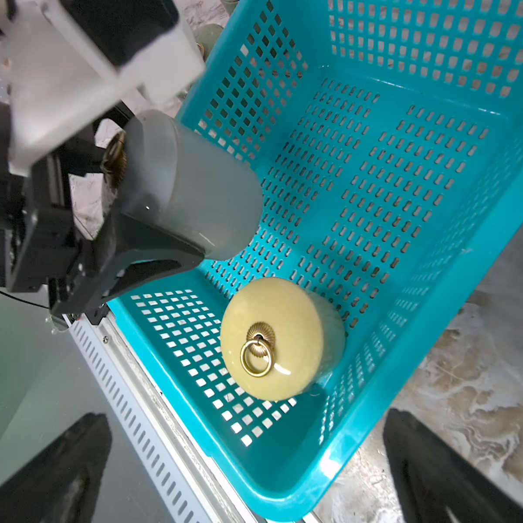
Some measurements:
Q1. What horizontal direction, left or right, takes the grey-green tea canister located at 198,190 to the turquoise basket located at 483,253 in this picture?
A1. right

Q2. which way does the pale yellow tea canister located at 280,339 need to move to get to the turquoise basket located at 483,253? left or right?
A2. right

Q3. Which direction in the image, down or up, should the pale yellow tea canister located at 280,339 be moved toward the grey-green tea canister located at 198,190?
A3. up

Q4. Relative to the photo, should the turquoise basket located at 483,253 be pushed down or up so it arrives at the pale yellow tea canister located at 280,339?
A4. down

